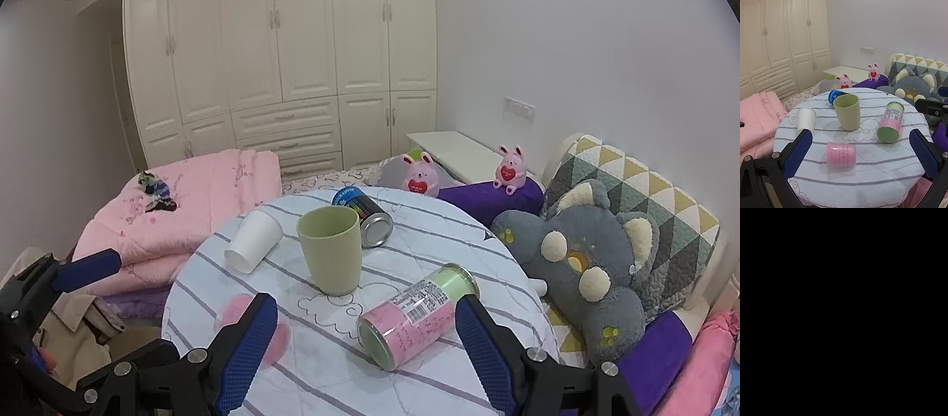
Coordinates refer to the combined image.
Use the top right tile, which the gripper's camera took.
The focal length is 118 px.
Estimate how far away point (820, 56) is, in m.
2.073
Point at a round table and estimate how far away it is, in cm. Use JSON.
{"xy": [862, 180], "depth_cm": 21.8}
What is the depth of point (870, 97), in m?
0.553
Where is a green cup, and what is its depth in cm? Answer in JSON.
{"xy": [847, 112], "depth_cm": 32.7}
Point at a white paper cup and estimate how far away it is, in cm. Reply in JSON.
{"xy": [806, 119], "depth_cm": 34.4}
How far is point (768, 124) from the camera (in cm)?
64.2
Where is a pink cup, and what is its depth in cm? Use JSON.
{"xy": [841, 154], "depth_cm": 23.7}
